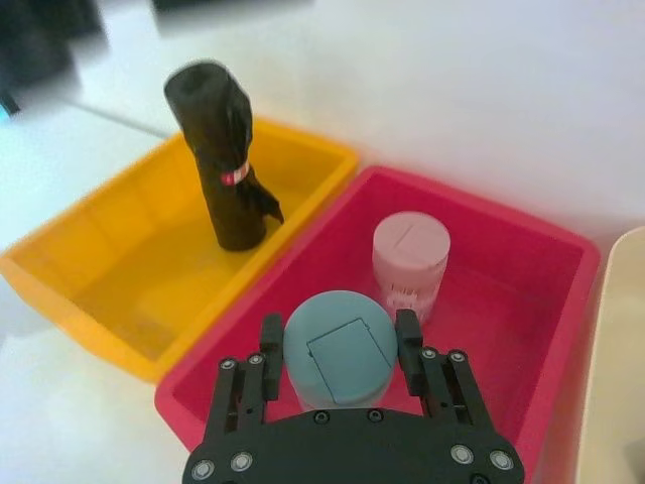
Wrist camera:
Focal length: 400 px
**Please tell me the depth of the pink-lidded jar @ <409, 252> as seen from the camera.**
253 mm

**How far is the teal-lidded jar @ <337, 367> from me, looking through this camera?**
157 mm

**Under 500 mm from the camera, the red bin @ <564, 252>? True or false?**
True

